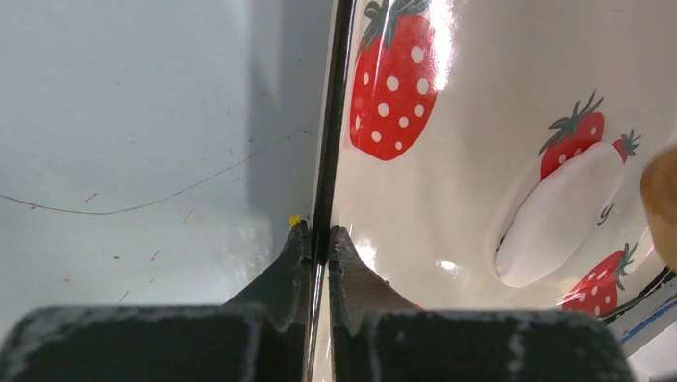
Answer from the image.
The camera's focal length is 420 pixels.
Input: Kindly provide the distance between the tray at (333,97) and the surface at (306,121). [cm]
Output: 1.2 cm
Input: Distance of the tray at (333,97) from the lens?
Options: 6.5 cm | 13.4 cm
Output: 13.4 cm
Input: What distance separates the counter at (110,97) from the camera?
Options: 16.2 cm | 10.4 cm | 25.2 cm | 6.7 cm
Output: 10.4 cm
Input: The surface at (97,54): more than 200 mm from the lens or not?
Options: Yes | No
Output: No
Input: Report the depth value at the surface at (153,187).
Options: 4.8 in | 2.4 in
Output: 4.8 in
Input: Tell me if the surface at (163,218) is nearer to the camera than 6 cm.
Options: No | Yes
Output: No
